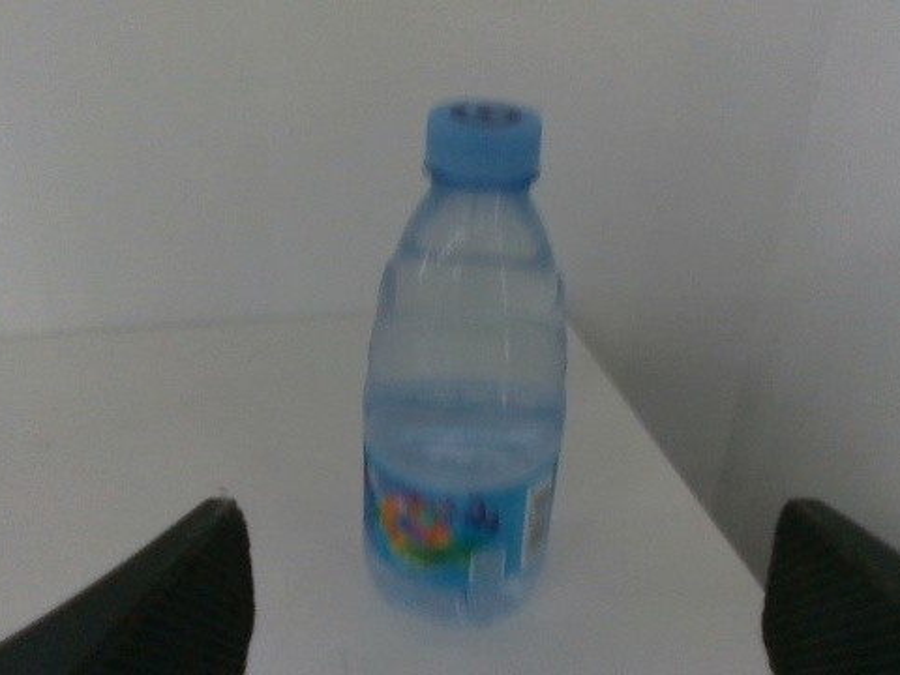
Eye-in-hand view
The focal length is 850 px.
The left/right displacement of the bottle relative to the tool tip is 0.009 m to the left.
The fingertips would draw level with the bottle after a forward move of 0.125 m.
